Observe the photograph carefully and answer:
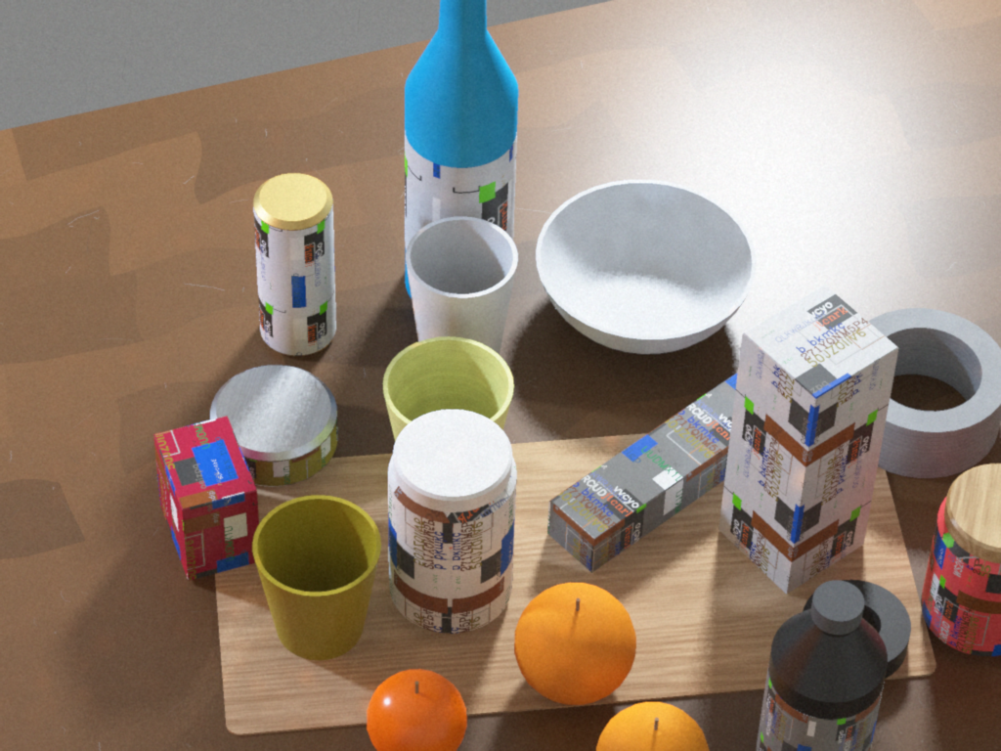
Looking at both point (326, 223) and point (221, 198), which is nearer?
point (326, 223)

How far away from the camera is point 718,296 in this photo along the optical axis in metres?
2.164

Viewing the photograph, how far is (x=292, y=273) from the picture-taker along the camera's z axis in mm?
2069

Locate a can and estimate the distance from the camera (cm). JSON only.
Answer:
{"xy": [280, 422], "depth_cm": 204.9}

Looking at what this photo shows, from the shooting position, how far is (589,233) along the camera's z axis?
7.181 feet

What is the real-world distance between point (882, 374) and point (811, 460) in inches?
2.72

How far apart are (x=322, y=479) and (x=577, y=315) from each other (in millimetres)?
208

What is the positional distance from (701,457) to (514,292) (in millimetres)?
222

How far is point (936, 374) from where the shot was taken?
2.132 meters

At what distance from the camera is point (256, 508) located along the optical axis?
1.972 meters

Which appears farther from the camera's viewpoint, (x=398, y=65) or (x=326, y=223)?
(x=398, y=65)

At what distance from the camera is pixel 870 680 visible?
180.9 cm

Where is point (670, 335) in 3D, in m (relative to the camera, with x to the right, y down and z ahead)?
(0.115, -0.027, 2.088)

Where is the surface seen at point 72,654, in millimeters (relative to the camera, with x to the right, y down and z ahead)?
(-274, 179, 1964)

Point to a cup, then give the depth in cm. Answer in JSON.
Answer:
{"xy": [316, 562], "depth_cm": 197.9}

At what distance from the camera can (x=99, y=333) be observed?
214.8 centimetres

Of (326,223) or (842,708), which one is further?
(326,223)

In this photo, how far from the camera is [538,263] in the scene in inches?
83.86

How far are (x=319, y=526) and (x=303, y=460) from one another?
0.092m
